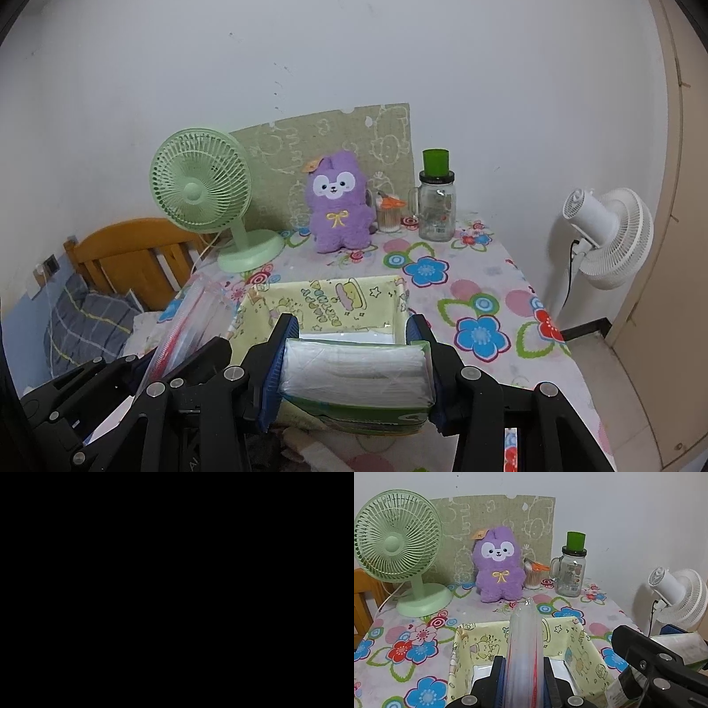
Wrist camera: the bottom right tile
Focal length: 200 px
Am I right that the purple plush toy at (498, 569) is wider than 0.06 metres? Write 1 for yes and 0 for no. 1
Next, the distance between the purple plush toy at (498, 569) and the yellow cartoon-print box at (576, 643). 0.306 metres.
